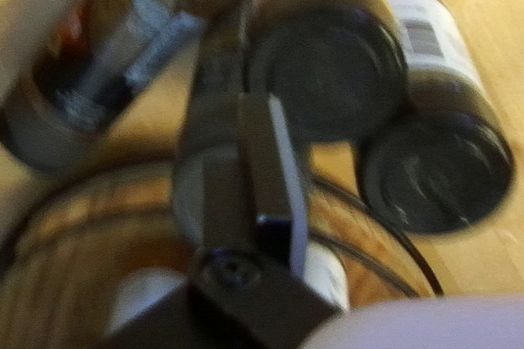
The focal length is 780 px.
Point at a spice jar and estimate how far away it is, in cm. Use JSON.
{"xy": [326, 58], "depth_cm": 20.9}
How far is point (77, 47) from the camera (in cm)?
29.8
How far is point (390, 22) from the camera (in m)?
0.209
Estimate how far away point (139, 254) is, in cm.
34.8
